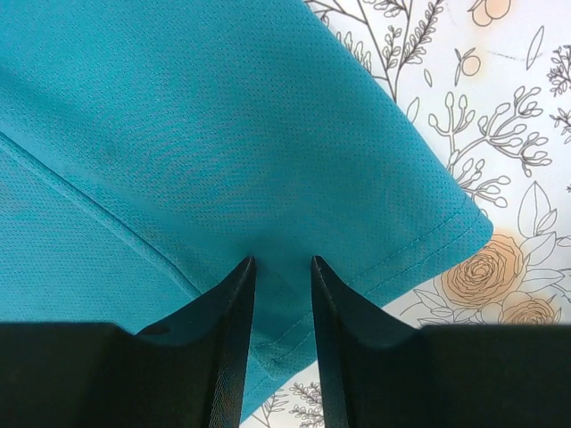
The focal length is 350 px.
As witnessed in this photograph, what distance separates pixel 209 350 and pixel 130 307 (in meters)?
0.114

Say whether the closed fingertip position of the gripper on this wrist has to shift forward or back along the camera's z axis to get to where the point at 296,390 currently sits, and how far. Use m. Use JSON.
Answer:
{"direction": "forward", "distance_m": 0.033}

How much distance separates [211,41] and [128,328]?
0.131 m

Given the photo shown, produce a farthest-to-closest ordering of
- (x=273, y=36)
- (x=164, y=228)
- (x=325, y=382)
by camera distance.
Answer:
(x=164, y=228), (x=273, y=36), (x=325, y=382)

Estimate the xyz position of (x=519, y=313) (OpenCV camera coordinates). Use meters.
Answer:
(0.114, 0.046, 0.168)

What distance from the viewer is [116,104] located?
0.126m

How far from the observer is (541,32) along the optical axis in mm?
123

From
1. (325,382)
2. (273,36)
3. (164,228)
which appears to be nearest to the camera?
(325,382)

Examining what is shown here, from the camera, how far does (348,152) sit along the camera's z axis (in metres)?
0.131

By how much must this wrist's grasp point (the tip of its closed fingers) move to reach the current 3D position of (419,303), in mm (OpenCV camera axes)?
(64, 21, 15)

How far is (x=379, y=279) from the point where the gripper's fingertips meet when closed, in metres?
0.042

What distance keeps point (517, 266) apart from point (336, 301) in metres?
0.113

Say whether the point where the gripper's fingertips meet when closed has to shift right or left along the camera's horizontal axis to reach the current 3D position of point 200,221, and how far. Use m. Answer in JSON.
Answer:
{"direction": "left", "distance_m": 0.033}

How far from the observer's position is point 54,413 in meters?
0.029

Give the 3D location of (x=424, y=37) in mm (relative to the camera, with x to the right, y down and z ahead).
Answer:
(49, -64, 122)

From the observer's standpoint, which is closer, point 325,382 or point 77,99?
point 325,382

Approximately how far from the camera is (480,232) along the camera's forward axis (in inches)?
5.53

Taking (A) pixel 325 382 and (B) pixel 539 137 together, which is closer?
(A) pixel 325 382

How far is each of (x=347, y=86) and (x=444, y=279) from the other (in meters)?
0.098

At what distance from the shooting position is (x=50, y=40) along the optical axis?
118 mm

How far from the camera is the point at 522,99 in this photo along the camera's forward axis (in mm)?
131

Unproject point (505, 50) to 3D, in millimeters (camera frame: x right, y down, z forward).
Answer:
(79, -60, 124)

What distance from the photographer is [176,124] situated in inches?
5.07

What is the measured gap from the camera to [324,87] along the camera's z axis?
0.405 feet

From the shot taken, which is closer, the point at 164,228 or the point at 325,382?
the point at 325,382

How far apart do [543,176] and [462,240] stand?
0.143 ft

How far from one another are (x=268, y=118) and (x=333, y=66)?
0.029 metres
